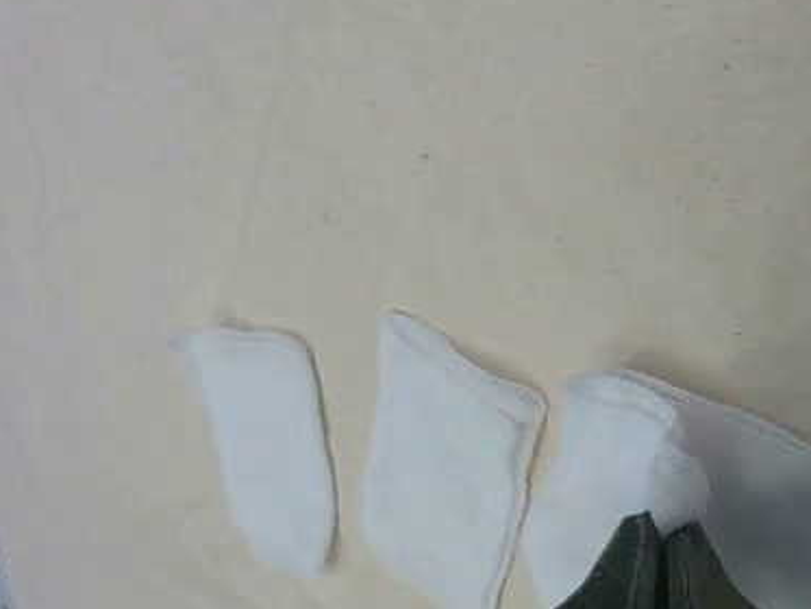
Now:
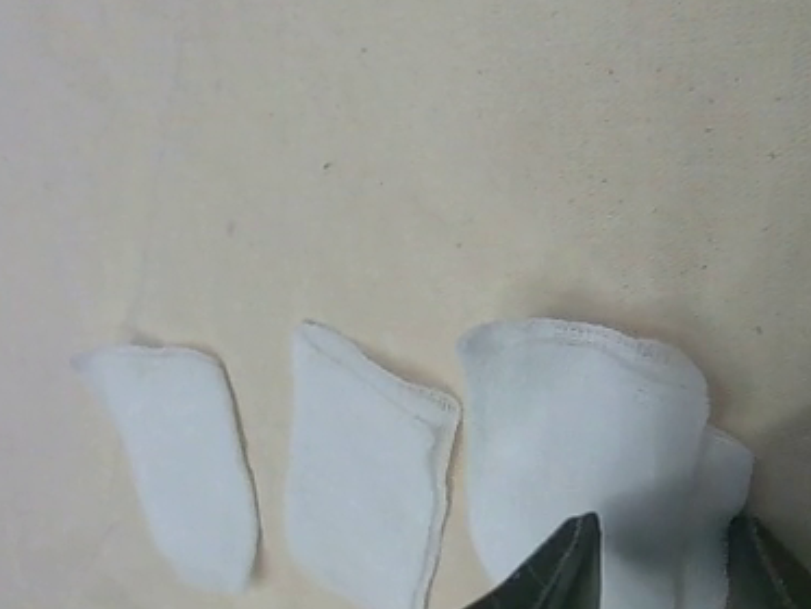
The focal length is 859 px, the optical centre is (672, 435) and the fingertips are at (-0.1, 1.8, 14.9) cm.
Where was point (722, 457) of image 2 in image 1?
out of view
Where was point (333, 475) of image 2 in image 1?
[413, 465]
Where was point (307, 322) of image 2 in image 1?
[396, 312]
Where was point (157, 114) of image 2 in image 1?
[261, 101]
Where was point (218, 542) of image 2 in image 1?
[296, 525]
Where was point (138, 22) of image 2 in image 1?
[247, 11]
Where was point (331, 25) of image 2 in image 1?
[438, 14]
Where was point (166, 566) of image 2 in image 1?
[244, 545]
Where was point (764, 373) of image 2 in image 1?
out of view
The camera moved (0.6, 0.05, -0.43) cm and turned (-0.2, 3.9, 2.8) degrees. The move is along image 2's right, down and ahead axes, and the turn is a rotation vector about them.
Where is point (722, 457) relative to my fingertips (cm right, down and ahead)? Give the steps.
Match in image 1: out of view, so can't triangulate
Depth by eye ~ 14.3 cm
Right of the camera = (x - centre x) * depth / focal length = (722 - 672) * 14.3 / 859 = 0.8 cm
Down from the camera = (y - centre y) * depth / focal length = (457 - 435) * 14.3 / 859 = 0.4 cm
From the fingertips = (right, down, depth) - fingertips = (0.8, 0.4, 14.3) - (-0.1, 1.8, 14.9) = (0.9, -1.4, -0.6) cm
If I closed now, would that point be between the fingertips? maybe
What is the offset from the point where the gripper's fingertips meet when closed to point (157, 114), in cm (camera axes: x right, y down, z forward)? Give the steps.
Match in image 1: (261, 101)
Lens distortion: small, but the shift is too small to rely on once the turn is undone
Depth by eye ~ 19.3 cm
Right of the camera ~ -11.7 cm
Down from the camera ~ -7.3 cm
From the fingertips = (right, down, depth) - fingertips = (-11.7, -7.3, 19.3) - (-0.1, 1.8, 14.9) = (-11.6, -9.1, 4.4) cm
If I closed now, would that point be between the fingertips? no
